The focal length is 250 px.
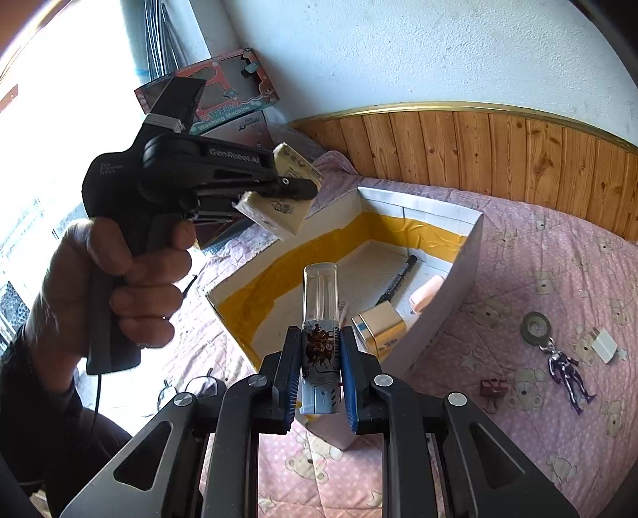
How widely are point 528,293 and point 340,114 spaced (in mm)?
687

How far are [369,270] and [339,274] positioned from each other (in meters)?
0.054

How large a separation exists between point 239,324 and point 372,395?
302 mm

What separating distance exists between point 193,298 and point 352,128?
2.139 feet

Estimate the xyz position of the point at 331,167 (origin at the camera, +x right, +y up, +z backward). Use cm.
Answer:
(4.2, 34.2, -76.2)

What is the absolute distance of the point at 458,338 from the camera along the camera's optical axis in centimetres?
26.8

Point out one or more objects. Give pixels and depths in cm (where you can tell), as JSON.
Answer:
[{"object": "gold tin", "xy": [379, 323], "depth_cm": 27.4}, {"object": "silver figure keychain", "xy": [566, 370]}, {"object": "grey disc", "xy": [536, 326]}, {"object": "tissue pack", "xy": [278, 215], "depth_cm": 19.2}, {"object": "brown binder clip", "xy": [492, 389], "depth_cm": 19.3}, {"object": "box", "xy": [466, 255], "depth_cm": 23.8}]

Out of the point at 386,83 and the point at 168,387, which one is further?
the point at 386,83

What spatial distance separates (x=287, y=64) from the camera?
619 millimetres

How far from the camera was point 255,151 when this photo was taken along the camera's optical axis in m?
0.138

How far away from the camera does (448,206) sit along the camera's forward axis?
0.288m

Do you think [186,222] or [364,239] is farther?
[364,239]

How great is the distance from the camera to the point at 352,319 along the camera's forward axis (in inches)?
11.41

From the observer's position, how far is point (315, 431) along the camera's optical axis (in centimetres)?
15.0

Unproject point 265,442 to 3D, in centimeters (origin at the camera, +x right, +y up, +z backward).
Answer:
(-6.3, -20.5, -23.5)

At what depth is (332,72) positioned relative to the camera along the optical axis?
1.812ft

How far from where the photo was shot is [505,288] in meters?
0.292

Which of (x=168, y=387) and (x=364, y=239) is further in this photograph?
(x=364, y=239)
